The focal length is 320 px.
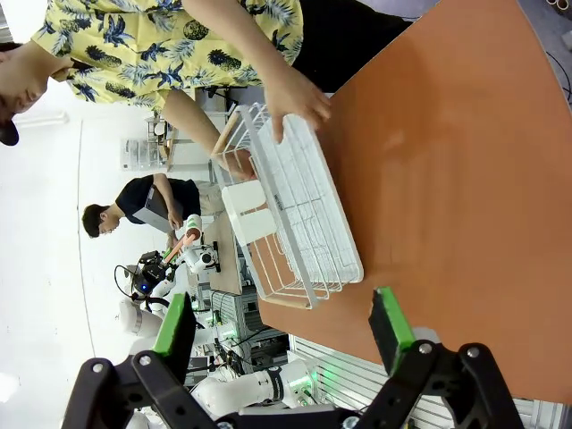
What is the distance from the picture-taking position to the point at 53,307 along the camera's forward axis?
9.162 ft

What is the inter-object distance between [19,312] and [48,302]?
41.7 cm

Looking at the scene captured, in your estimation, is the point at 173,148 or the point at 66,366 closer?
the point at 66,366

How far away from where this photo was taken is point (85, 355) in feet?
9.414

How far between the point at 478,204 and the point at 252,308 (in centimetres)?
195.7

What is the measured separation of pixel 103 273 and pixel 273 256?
2.846 m

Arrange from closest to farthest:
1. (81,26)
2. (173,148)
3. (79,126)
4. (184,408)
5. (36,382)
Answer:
(184,408), (81,26), (36,382), (79,126), (173,148)

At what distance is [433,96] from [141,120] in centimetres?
391.6

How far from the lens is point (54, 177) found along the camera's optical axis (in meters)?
3.015

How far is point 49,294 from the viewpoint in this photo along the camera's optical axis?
279.8 cm

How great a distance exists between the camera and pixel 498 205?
0.367 m

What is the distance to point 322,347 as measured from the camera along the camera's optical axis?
1001mm

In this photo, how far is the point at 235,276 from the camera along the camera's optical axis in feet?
6.674

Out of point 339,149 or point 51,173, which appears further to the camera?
point 51,173

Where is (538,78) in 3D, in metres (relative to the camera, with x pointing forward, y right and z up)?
(0.281, 0.309, 0.175)

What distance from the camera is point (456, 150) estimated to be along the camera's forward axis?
1.391 ft

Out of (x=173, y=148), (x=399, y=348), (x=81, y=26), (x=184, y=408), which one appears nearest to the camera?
(x=184, y=408)

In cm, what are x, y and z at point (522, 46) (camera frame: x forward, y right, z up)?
(28.9, 30.1, 22.2)

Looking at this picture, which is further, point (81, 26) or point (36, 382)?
point (36, 382)

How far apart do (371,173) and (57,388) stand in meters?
3.922

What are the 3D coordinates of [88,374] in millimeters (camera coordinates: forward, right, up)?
(86, -67, -51)

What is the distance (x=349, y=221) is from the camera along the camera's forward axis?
70.2 cm

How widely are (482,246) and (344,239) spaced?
1.060ft
